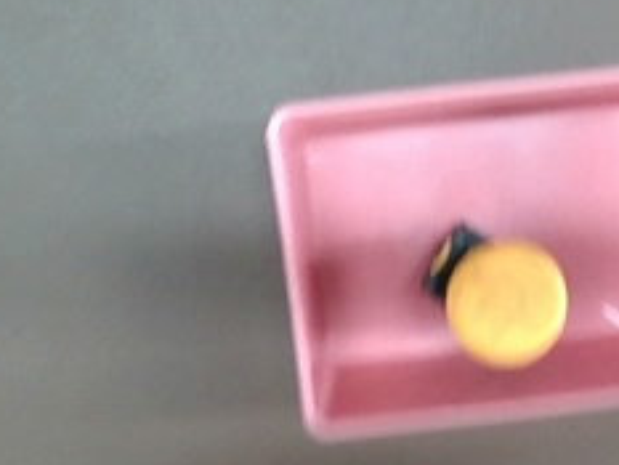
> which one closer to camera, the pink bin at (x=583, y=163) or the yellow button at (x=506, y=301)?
The yellow button sits closer.
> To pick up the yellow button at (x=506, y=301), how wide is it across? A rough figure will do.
Just about 4 cm.
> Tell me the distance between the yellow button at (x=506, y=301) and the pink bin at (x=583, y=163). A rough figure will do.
Around 10 cm.
